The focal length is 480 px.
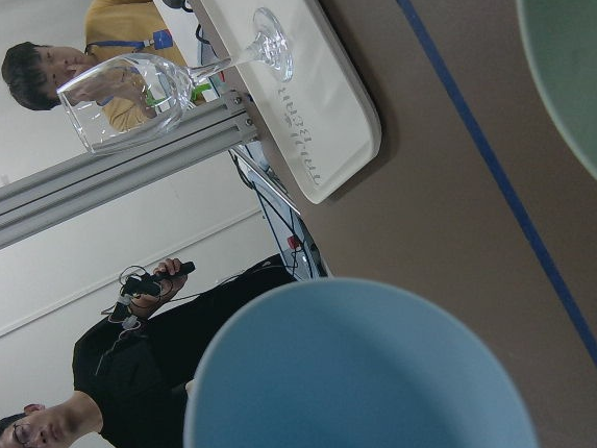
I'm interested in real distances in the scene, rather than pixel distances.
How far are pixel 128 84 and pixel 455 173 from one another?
27.3 cm

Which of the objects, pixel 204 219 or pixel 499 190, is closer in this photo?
pixel 499 190

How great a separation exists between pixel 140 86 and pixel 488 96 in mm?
282

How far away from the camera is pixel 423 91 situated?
0.297m

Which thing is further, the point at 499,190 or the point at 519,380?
the point at 519,380

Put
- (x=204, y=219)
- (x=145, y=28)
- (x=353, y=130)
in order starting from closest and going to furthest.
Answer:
1. (x=353, y=130)
2. (x=145, y=28)
3. (x=204, y=219)

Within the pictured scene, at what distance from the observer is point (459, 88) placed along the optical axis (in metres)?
0.267

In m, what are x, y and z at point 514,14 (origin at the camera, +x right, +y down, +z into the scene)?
(0.095, -0.092, 0.215)

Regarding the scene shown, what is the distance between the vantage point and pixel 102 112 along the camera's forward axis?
1.327 feet

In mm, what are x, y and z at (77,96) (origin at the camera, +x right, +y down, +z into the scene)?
(-180, -104, 397)

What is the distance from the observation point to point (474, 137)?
0.274 meters

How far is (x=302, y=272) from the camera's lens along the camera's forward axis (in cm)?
111.1

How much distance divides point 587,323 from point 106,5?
171.5cm

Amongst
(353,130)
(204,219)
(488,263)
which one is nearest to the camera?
(488,263)

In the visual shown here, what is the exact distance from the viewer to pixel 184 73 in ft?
1.405

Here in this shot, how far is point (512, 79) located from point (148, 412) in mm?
1124

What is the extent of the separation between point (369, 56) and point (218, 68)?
17.0 cm

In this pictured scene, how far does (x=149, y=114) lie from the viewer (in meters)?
0.418

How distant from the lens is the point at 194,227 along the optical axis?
2489mm

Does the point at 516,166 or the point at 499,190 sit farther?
the point at 499,190

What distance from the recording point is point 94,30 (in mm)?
1591

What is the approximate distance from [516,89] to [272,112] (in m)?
0.349

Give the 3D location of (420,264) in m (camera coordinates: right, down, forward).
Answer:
(0.102, 0.034, 0.405)
